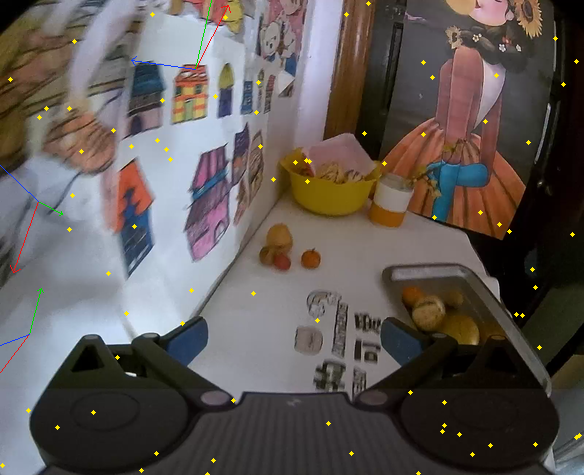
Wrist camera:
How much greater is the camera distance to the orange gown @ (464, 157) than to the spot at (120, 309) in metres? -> Just about 0.571m.
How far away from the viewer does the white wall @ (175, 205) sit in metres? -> That's 0.205m.
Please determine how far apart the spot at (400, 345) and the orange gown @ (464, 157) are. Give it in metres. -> Roughly 0.894m in a straight line.
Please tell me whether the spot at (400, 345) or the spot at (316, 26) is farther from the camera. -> Looks like the spot at (316, 26).
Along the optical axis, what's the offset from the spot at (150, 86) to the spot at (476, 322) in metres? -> It's 0.211m farther away.
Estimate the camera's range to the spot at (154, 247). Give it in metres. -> Roughly 0.193m from the viewpoint.
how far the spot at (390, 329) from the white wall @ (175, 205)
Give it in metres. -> My estimate is 0.183m.
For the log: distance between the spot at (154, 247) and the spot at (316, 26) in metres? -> Approximately 0.624m.
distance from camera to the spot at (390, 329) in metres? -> 0.124m or so.
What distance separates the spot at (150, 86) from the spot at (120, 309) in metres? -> Straight line: 0.157m.
